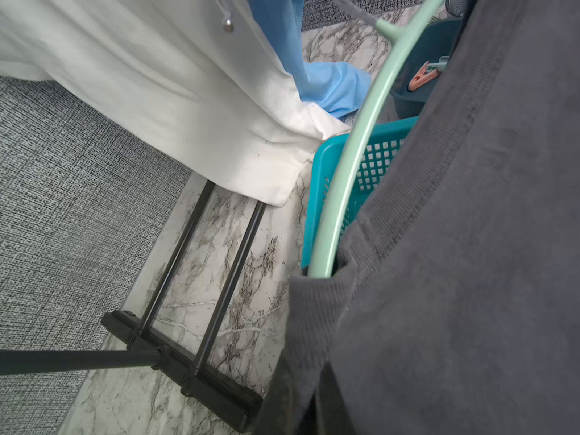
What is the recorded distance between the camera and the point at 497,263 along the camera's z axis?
95 mm

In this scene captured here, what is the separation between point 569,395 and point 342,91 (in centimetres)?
46.9

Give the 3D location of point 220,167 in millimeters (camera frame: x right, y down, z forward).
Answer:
(-119, -81, 430)

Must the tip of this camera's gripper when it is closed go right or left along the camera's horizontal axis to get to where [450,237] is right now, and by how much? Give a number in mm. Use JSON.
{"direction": "right", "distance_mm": 63}

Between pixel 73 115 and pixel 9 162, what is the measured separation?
0.120 meters

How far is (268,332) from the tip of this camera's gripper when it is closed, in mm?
297

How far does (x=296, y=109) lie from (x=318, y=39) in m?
0.359

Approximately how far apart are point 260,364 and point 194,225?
29.3 cm

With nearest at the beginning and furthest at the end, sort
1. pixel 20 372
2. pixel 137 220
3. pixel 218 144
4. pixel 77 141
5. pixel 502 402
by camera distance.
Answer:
pixel 502 402, pixel 20 372, pixel 218 144, pixel 77 141, pixel 137 220

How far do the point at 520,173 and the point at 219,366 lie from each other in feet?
1.367

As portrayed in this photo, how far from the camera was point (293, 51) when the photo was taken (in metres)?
0.354

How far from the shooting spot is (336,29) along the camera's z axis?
606 millimetres

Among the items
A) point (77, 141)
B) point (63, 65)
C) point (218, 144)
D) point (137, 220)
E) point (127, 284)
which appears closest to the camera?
point (63, 65)

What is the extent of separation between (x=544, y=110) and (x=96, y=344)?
28.66 inches

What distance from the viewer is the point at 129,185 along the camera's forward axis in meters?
0.566

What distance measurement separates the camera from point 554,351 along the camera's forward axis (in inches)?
3.26

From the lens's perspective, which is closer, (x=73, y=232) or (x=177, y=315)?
(x=177, y=315)

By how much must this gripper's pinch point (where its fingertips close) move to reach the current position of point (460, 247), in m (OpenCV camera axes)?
(0.067, -0.040, 0.003)

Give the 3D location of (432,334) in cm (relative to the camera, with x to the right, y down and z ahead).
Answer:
(5.5, 4.2, 9.1)

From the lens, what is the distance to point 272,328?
367mm

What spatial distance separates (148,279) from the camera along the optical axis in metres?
0.512

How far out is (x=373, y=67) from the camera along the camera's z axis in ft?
1.648

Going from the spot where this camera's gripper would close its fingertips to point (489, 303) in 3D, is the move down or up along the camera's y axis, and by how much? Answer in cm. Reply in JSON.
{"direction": "up", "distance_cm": 2.0}

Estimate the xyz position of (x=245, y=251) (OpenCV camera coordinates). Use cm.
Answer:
(-7.8, 5.7, 43.8)

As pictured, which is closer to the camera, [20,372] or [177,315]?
[20,372]

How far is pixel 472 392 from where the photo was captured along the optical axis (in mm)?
86
